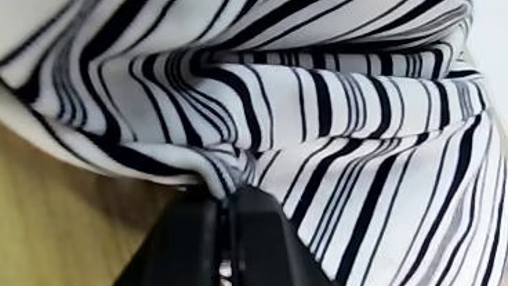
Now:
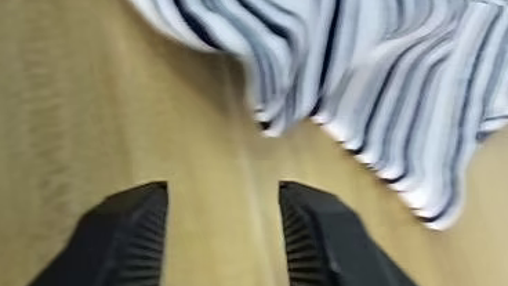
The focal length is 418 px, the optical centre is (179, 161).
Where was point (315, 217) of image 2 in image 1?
on the gripper
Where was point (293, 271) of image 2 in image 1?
on the gripper
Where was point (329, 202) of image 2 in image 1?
on the gripper
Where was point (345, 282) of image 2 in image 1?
on the gripper
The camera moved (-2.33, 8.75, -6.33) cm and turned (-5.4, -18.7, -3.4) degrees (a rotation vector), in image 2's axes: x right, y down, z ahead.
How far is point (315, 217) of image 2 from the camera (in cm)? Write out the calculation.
In image 1: it moves with the camera, so can't triangulate
Depth by eye: about 7.3 cm
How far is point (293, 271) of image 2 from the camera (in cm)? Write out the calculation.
In image 1: it moves with the camera, so can't triangulate
Depth by eye: about 7.9 cm
